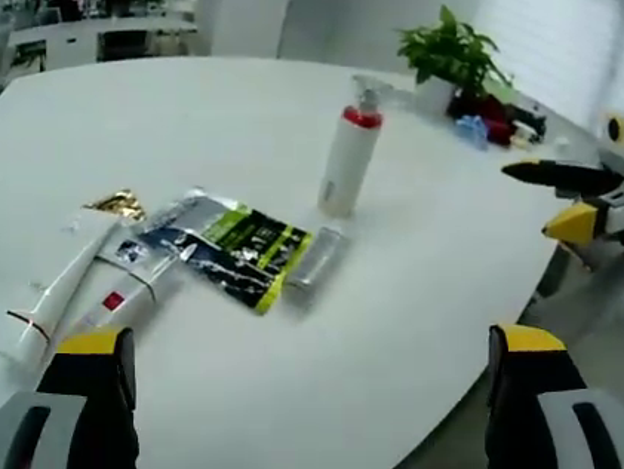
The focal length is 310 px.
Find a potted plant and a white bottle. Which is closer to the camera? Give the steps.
Potted plant: pixel (451, 54), depth ≈ 89.3 cm
White bottle: pixel (357, 128), depth ≈ 32.0 cm
Depths: 32.0 < 89.3
Answer: white bottle
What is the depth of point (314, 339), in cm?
23.7
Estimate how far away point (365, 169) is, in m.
0.356
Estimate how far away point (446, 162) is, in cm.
62.1
